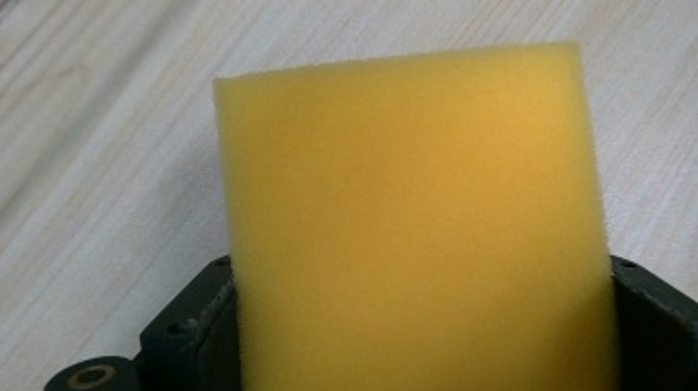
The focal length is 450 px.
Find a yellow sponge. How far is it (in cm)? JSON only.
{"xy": [410, 278], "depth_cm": 7.6}
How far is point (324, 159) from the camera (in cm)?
7.7
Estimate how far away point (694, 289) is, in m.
0.12
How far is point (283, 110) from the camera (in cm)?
7.8
